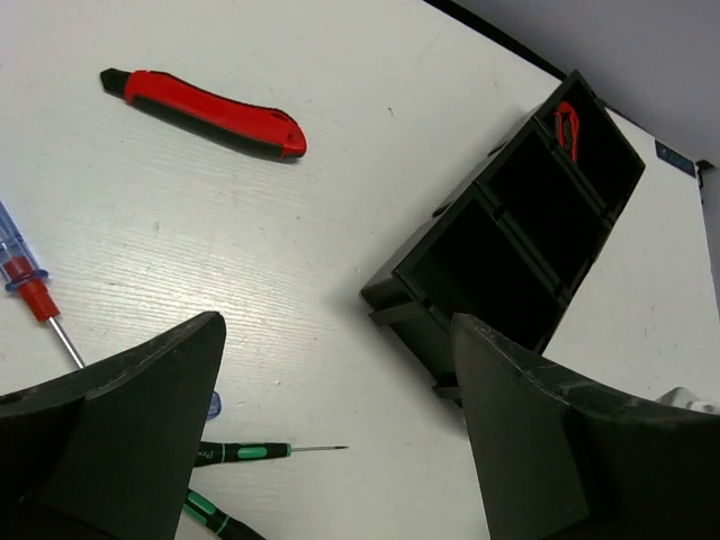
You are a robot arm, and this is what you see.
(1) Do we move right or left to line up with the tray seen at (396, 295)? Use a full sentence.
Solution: In the photo, the tray seen at (396, 295) is found to the right of the gripper.
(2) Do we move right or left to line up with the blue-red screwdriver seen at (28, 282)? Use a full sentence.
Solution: In the photo, the blue-red screwdriver seen at (28, 282) is found to the left of the gripper.
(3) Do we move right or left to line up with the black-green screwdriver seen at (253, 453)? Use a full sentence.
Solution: In the photo, the black-green screwdriver seen at (253, 453) is found to the left of the gripper.
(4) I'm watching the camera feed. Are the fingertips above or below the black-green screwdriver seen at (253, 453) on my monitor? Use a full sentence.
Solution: In the frame, the fingertips are above the black-green screwdriver seen at (253, 453).
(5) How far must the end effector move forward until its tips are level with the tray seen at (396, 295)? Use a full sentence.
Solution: Counting only the direction the gripper points, the tray seen at (396, 295) is ahead of the jaw tips by 12.1 cm.
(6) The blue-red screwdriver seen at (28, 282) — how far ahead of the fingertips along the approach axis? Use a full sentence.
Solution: In the pointing direction, the distance still to close between the jaws and the blue-red screwdriver seen at (28, 282) is 8.5 cm.
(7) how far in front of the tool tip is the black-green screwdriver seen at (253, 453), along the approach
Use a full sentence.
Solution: The fingertips would draw level with the black-green screwdriver seen at (253, 453) after a forward move of 1.6 cm.
